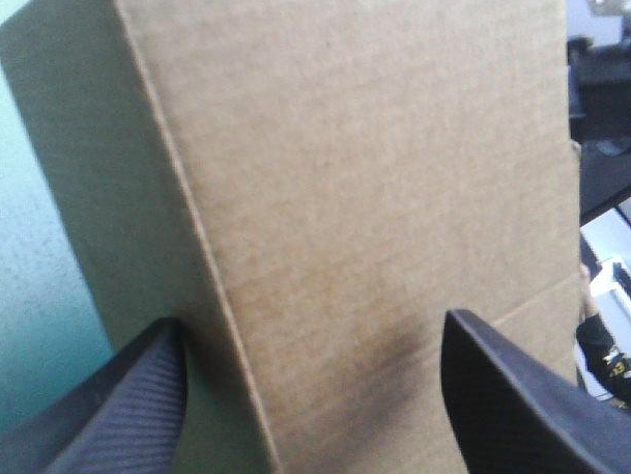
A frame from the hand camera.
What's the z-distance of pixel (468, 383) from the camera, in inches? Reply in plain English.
Looking through the camera, pixel (468, 383) is about 4.1 inches away.
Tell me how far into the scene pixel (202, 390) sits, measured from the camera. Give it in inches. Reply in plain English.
The depth of pixel (202, 390) is 5.1 inches.
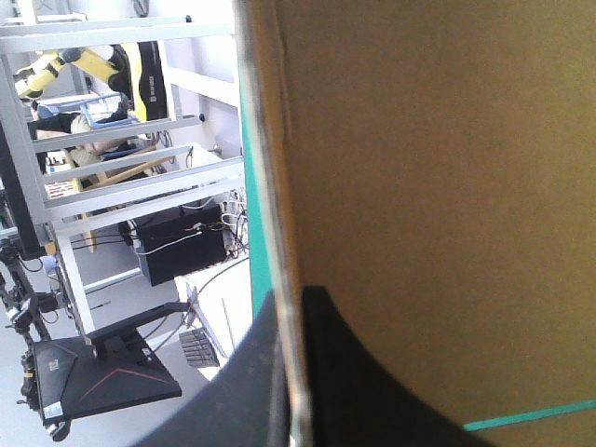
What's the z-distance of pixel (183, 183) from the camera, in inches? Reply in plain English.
Looking through the camera, pixel (183, 183) is about 67.9 inches away.
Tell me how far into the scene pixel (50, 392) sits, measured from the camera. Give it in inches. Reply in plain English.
The depth of pixel (50, 392) is 54.3 inches.
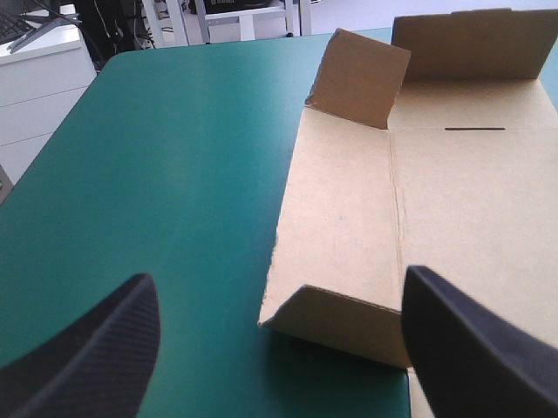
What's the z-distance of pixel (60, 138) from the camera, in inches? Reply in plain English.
Looking through the camera, pixel (60, 138) is about 19.5 inches away.
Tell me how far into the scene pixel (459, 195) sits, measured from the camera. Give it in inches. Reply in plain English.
The depth of pixel (459, 195) is 14.5 inches.
